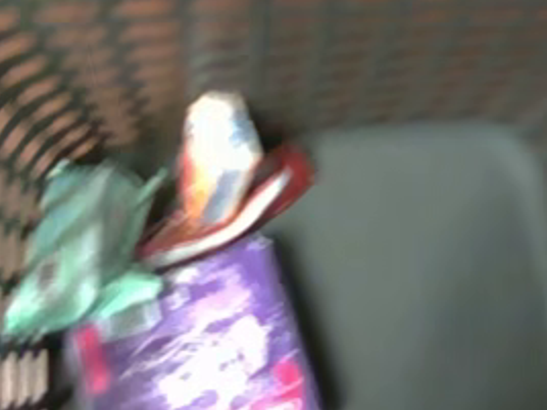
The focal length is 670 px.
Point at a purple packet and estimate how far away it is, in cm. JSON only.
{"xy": [196, 396], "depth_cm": 37.7}
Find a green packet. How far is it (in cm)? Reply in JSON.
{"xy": [84, 278], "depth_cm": 36.6}
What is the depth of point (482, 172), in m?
0.497
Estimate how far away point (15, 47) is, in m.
0.325
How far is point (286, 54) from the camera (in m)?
0.370
